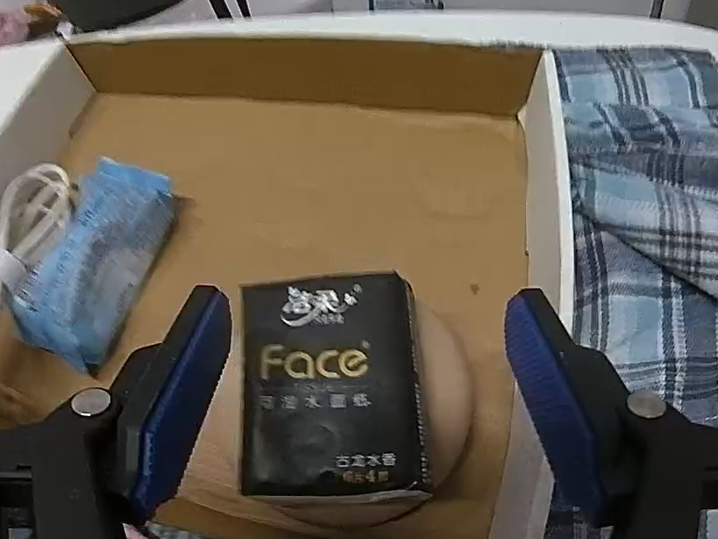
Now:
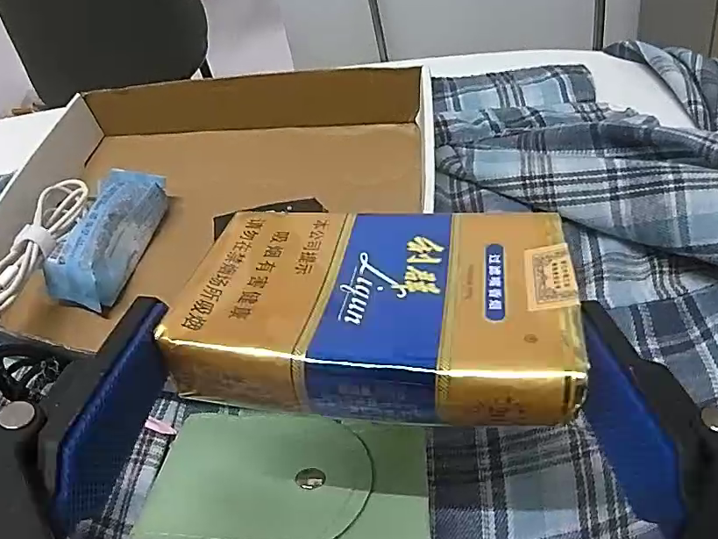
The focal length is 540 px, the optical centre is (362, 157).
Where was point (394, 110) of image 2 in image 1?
[493, 99]
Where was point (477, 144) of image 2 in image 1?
[596, 161]
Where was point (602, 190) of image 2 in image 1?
out of view
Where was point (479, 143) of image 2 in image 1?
[599, 160]
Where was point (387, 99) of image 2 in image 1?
[486, 85]
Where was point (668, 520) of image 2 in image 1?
on the gripper
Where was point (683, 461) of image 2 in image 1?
on the gripper
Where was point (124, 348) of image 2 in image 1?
on the gripper
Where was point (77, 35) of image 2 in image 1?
out of view
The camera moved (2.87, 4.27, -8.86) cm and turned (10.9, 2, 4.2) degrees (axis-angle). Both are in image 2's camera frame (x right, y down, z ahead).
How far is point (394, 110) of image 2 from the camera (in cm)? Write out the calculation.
Match in image 1: (493, 99)
Lens distortion: small
Corrected for the turn = (493, 99) rotated by (-10.9, -2, -4.2) degrees = (472, 193)
Parallax in y = 193 - 110 = 83 px
Pixels from centre = 193 - 157 = 36 px
Depth = (focal length * move down - pixels from centre * move ahead) / parallax = (540 * 4.27 - 36 * (-8.86)) / 83 = (2305.8 - (-318.96)) / 83 = 2624.76 / 83 = 31.6 cm
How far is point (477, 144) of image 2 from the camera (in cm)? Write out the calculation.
Match in image 1: (596, 161)
Lens distortion: too large to triangulate
Depth by eye: about 30.3 cm
